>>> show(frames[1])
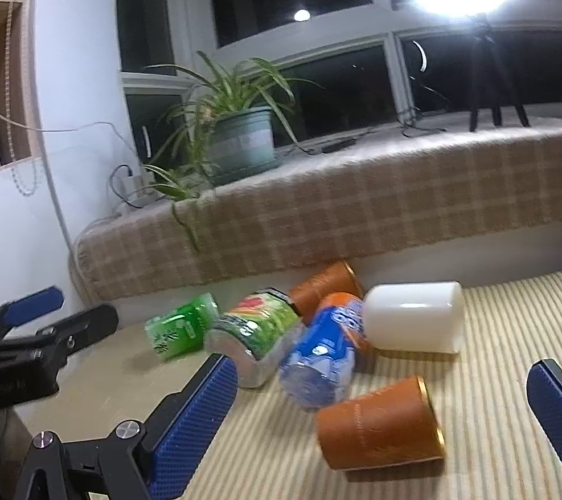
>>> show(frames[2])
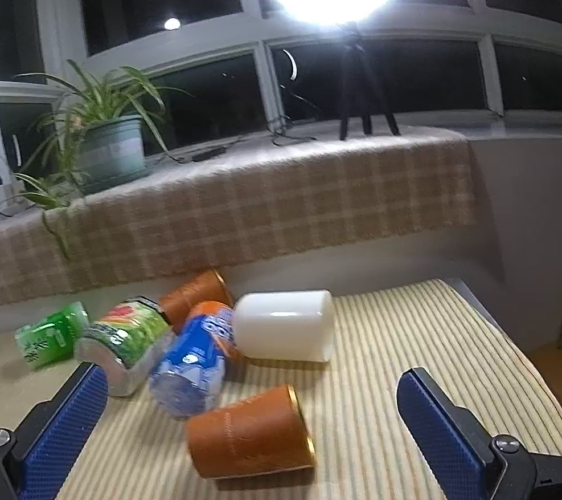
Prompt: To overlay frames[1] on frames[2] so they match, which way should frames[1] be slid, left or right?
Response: left

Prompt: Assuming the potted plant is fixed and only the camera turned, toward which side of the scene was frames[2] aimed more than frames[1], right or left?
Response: right

